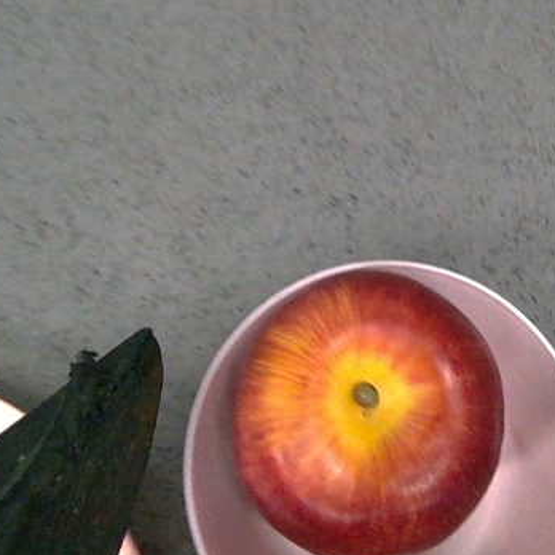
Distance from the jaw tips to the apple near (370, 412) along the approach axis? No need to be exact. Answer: About 0.04 metres along the axis.
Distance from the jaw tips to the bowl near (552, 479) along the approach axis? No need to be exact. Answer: About 0.05 metres along the axis.
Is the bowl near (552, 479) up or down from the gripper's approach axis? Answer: To aim directly at the bowl near (552, 479), the end effector must shift, in its own frame, down.
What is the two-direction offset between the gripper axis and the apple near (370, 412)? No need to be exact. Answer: You'd move 0.01 metres to the left and 0.05 metres down.
